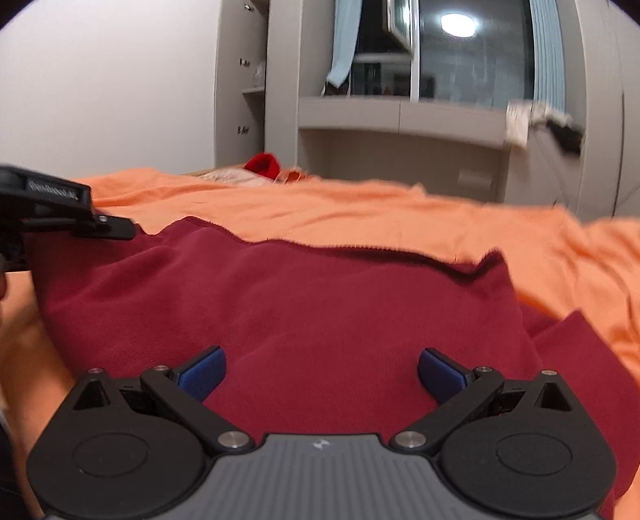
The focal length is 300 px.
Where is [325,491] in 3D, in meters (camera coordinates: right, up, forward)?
(0.001, -0.041, 0.042)

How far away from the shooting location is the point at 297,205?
21.04 inches

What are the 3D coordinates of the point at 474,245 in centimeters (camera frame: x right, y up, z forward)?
(20.8, 2.2, 37.2)

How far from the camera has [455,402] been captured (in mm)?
67

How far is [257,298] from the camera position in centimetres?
22.4

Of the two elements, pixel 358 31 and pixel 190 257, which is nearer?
pixel 190 257

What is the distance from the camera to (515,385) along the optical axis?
75 millimetres

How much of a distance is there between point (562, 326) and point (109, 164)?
6.082 feet

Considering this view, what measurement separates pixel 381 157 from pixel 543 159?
120.3 centimetres

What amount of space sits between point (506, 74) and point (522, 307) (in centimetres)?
260.3

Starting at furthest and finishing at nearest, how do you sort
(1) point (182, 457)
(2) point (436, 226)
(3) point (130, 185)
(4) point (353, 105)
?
(4) point (353, 105) → (3) point (130, 185) → (2) point (436, 226) → (1) point (182, 457)

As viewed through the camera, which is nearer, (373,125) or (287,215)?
(287,215)

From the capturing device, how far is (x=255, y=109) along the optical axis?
214.1 cm

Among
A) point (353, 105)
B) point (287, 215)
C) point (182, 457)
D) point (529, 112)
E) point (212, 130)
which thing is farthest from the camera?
point (212, 130)

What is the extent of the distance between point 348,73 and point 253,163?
1.151 m

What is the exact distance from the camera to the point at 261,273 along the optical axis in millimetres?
257

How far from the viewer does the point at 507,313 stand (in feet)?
0.646

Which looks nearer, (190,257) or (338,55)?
(190,257)

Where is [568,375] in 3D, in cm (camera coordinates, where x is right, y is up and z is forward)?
(16.1, -7.1, 13.5)

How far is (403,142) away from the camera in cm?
206.2

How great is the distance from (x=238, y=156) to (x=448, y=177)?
1.566 metres

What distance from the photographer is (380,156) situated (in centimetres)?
217.6

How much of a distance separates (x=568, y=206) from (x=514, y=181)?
365 mm
